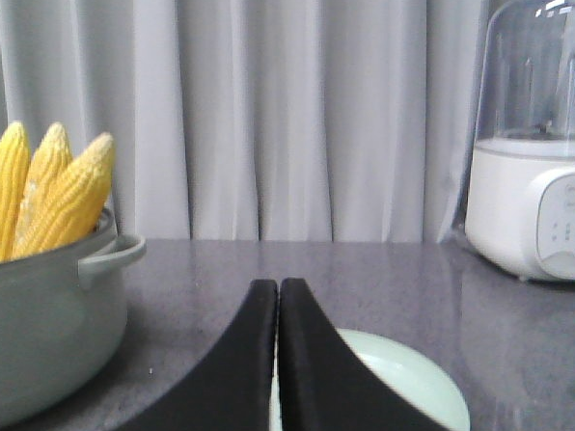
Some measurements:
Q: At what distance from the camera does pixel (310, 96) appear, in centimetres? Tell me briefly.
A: From where the picture was taken, pixel (310, 96) is about 76.7 cm away.
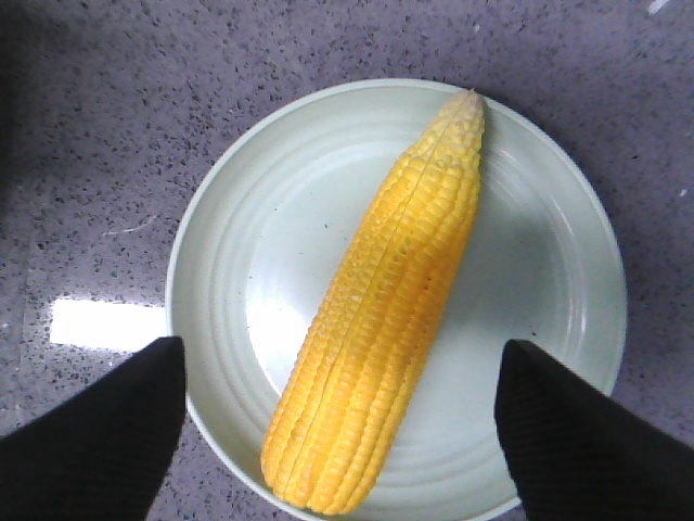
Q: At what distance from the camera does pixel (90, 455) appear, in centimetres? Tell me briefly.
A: From where the picture was taken, pixel (90, 455) is about 7.5 cm away.
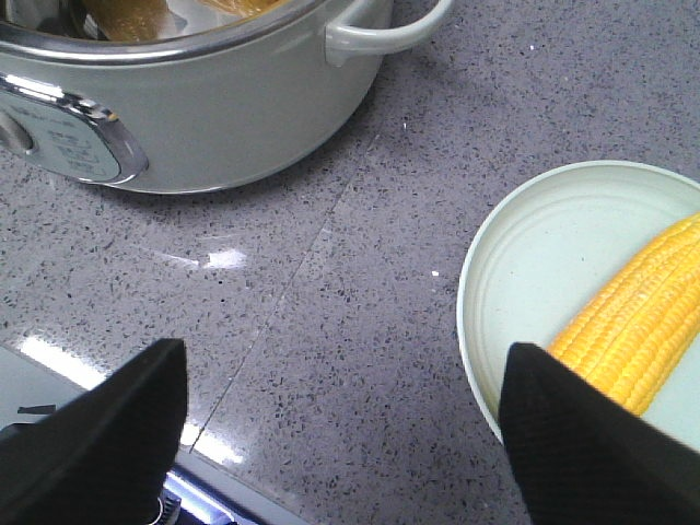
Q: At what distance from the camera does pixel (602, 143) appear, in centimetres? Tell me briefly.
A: From where the picture was taken, pixel (602, 143) is about 35.9 cm away.
